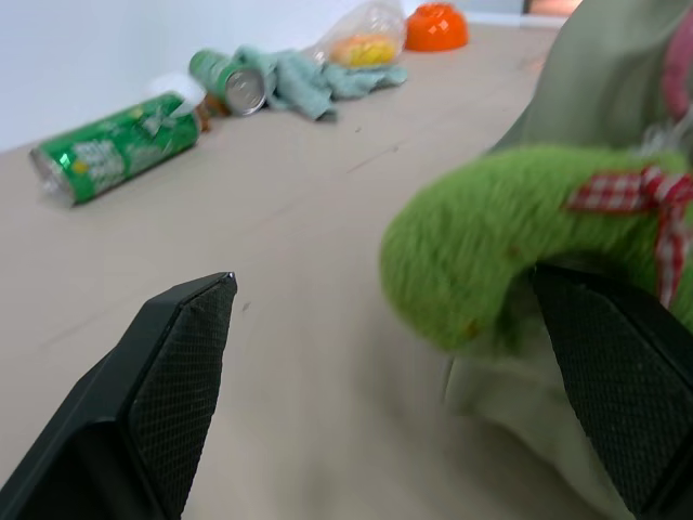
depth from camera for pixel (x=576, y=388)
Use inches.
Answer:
3.2 inches
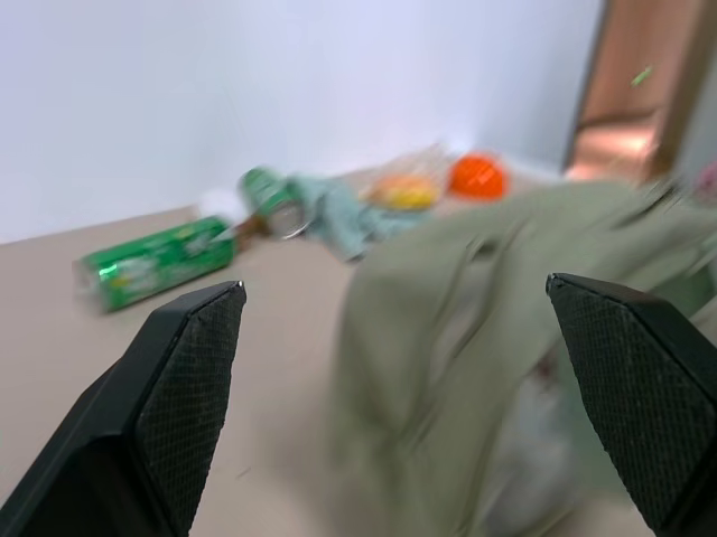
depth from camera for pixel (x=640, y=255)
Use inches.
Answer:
6.2 inches
